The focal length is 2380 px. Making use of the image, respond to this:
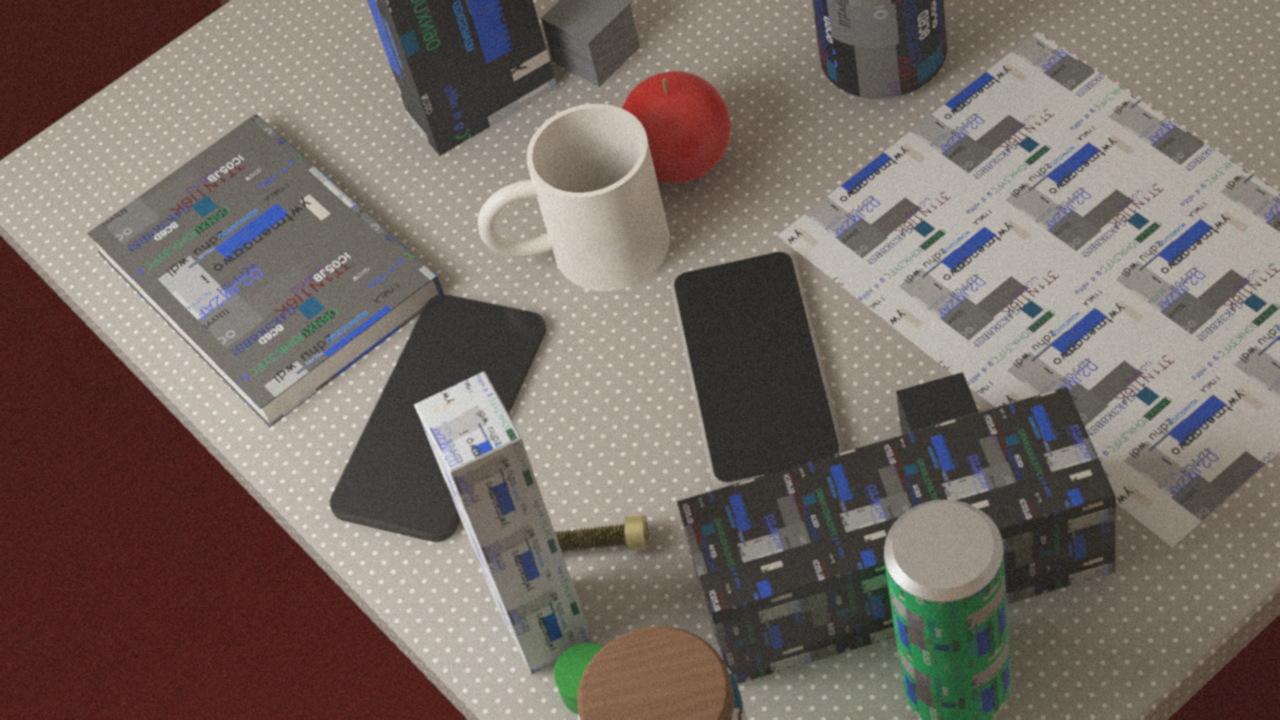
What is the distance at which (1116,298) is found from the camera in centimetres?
129.1

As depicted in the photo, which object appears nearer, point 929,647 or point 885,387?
point 929,647

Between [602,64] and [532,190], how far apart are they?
15.6 centimetres

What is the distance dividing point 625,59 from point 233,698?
2.758ft

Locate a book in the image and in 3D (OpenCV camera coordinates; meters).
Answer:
(265, 268), at (-0.217, -0.053, 1.375)

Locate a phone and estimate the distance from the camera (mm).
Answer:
(393, 433), 1305 mm

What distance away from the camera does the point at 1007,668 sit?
1.135 meters

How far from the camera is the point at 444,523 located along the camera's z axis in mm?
1265

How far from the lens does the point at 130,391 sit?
227.2 centimetres

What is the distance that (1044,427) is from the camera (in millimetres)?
1163

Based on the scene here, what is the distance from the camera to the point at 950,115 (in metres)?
1.386

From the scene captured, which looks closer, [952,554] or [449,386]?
[952,554]

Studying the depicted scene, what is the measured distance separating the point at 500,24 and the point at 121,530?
3.124 feet

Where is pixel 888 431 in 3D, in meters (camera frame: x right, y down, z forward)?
(0.132, 0.038, 1.264)

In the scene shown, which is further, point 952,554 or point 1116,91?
point 1116,91

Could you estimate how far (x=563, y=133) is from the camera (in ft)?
4.366

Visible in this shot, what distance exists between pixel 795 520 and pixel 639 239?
0.236m

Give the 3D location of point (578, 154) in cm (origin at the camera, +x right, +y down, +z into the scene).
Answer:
(-3.5, -11.7, 134.9)

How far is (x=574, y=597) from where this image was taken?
3.861ft
